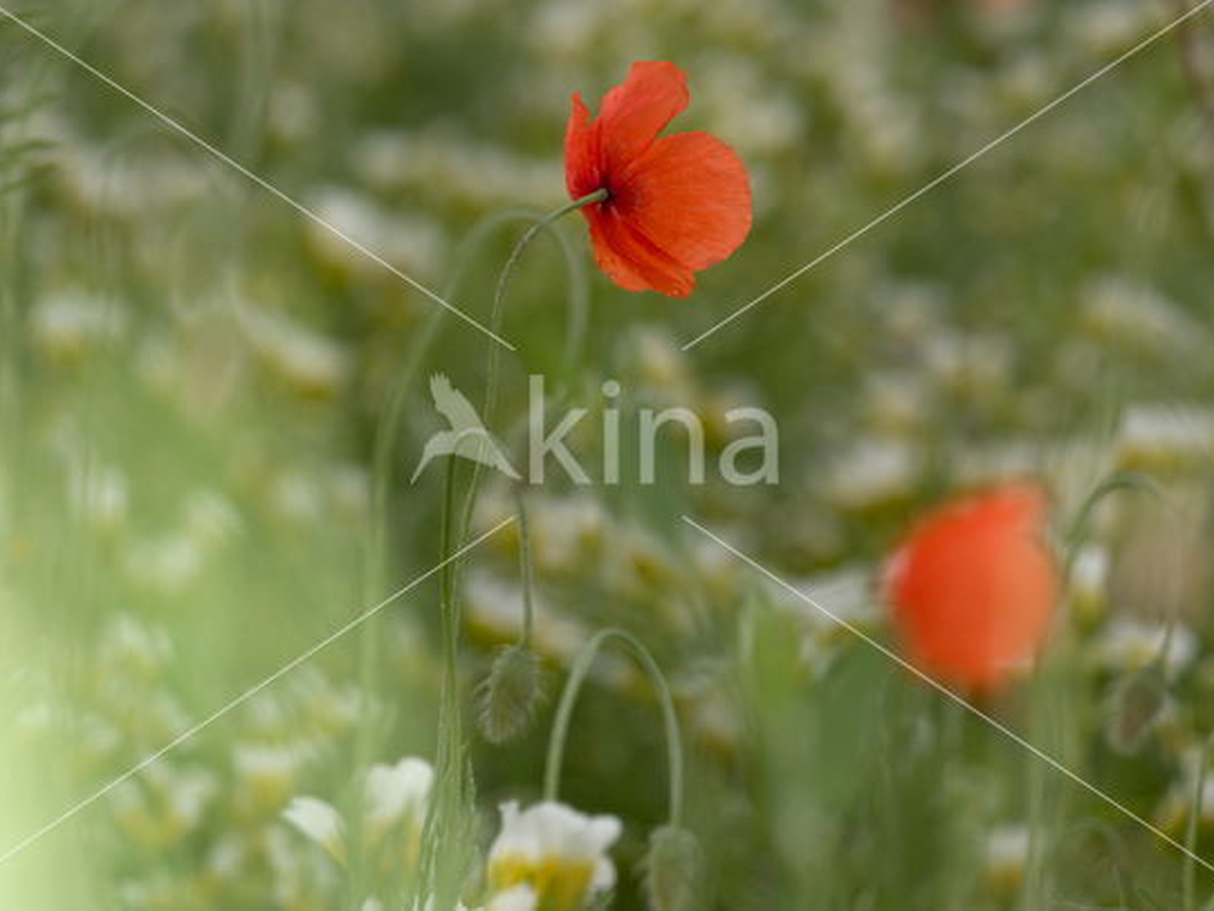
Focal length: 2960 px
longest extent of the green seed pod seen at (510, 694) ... 2 cm
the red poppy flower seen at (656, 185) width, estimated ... 5 cm
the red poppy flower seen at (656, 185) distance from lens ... 64 cm
